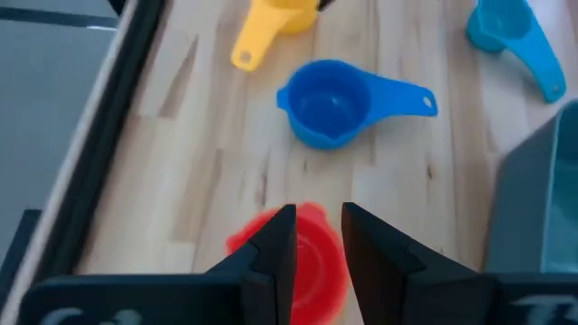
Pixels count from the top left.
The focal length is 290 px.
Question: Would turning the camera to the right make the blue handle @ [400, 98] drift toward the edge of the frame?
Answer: No

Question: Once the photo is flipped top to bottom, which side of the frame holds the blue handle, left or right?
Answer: Right

